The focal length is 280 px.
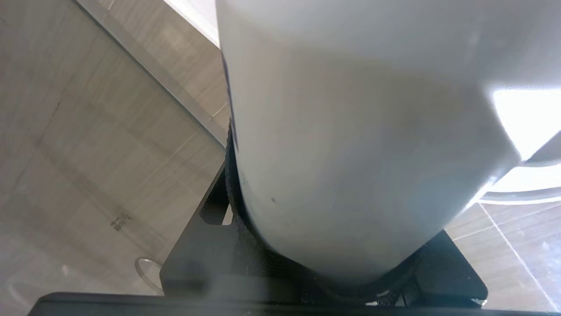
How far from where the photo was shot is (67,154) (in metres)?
0.62

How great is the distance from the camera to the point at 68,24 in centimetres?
47.7

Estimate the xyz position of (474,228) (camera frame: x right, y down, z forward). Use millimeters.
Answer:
(386, 142, 560)

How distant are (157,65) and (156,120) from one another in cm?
10.9

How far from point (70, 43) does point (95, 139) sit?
0.629 feet

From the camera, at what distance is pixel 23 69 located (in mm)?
528

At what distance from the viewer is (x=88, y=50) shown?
0.50 meters

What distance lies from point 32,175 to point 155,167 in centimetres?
32.7

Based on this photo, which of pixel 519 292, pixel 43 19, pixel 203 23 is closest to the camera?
pixel 203 23

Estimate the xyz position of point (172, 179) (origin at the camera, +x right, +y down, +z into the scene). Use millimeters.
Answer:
(-242, 47, 621)

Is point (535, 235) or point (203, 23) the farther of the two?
point (535, 235)

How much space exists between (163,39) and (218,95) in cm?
12.7

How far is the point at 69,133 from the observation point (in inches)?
23.20

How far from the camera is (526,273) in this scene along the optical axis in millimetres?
602

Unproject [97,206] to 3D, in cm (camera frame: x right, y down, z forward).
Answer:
(-45.3, 11.9, 68.8)

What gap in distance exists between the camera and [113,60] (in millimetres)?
501

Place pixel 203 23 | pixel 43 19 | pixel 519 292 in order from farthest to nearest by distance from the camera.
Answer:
pixel 519 292 → pixel 43 19 → pixel 203 23

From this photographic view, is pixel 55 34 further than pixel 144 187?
No

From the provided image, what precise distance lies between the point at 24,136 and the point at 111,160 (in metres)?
0.19

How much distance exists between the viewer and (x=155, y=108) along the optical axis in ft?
1.77

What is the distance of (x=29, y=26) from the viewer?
486 millimetres

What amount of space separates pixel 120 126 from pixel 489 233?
77.5cm
